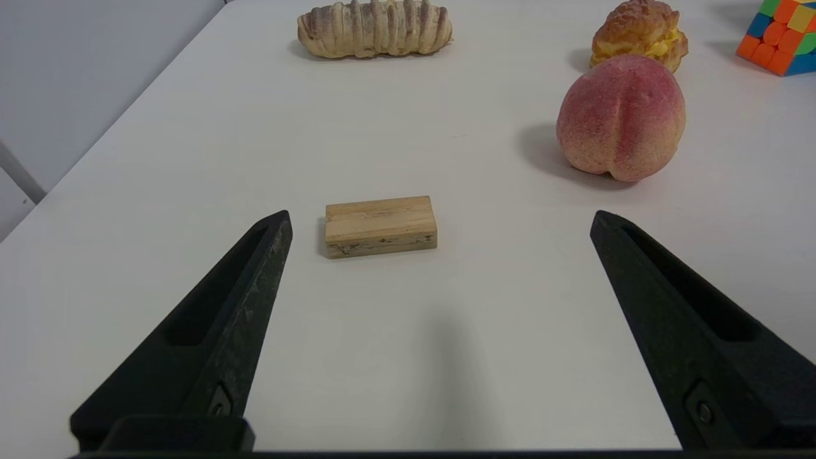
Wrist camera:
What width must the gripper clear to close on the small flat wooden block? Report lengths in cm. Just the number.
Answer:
3.1
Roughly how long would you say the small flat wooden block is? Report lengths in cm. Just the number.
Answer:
6.1
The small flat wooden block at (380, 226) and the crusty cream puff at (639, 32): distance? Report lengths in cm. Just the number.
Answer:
28.7
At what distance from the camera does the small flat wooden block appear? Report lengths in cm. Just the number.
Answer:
22.6
